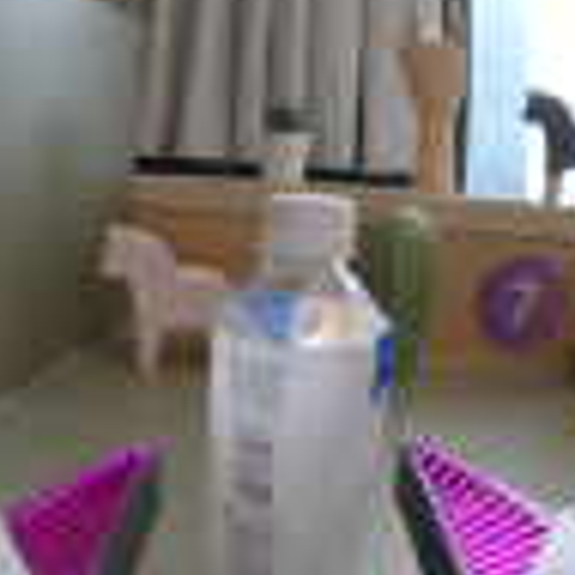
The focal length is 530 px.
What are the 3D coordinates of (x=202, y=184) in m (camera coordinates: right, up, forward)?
(-0.106, 0.128, 0.650)

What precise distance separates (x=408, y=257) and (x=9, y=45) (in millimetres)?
428

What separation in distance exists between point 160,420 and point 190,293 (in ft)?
0.486

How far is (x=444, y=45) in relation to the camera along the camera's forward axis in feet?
2.073

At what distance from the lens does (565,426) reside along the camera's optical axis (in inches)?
17.80

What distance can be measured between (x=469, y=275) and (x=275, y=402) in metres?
0.494

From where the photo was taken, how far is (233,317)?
16.8 centimetres

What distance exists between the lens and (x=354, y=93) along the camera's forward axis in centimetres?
85.1

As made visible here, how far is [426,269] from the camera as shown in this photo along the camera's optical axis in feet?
1.739

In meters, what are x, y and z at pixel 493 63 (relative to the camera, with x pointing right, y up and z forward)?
(0.492, 0.519, 1.105)

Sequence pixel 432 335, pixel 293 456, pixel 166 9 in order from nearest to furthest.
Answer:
pixel 293 456 → pixel 432 335 → pixel 166 9

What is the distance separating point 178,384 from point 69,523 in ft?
1.421

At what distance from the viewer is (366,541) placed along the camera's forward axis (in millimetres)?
308

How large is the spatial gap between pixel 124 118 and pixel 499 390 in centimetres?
54.5

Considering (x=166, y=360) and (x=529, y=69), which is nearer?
(x=166, y=360)

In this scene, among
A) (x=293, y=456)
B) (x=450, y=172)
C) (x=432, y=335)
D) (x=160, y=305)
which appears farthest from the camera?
(x=450, y=172)

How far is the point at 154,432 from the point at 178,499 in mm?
99

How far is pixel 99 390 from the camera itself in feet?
1.635

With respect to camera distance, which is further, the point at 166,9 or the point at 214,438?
the point at 166,9

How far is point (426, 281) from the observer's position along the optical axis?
534mm

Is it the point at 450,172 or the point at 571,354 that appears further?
the point at 450,172

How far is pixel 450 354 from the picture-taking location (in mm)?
625

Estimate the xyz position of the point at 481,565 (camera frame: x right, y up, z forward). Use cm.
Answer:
(3.8, -5.5, 8.8)
